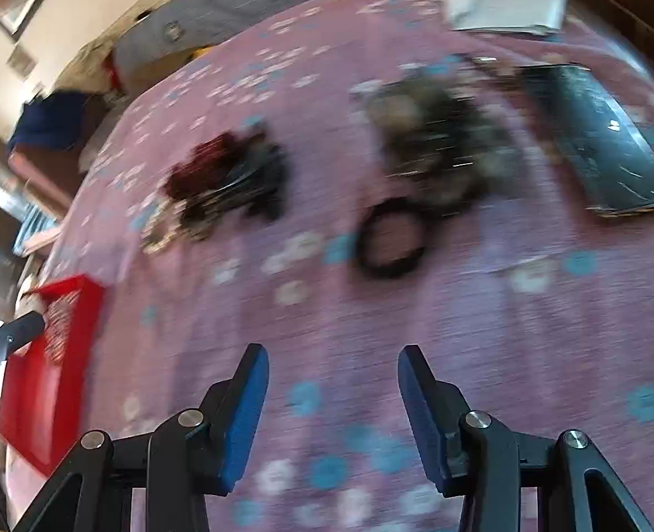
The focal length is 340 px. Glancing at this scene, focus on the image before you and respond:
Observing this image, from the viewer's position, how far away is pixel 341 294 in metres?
0.212

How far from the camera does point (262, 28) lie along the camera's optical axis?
51.4 centimetres

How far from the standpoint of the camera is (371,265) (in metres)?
0.211

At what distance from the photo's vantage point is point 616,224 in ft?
0.501

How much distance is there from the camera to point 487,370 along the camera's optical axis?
6.14 inches

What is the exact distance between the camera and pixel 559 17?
9.26 inches

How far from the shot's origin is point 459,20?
29.3 centimetres

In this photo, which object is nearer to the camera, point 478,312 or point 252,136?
point 478,312

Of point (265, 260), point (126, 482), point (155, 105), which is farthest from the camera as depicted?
point (155, 105)

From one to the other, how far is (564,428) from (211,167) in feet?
1.012

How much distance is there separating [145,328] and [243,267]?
0.115 meters

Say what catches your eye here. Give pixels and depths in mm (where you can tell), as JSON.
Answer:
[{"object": "black hair tie", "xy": [391, 241]}, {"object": "red tray", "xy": [53, 370]}, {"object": "dark phone-like slab", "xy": [600, 141], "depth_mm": 168}]

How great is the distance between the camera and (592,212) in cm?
16.3

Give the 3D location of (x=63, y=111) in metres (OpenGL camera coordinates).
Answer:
(-1.443, 0.837, -1.320)

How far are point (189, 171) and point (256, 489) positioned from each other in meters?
0.249

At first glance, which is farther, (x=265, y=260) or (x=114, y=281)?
(x=114, y=281)

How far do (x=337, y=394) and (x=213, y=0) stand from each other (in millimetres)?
1764

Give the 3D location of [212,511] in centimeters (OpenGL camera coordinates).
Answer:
(-7.6, -16.1, -17.4)
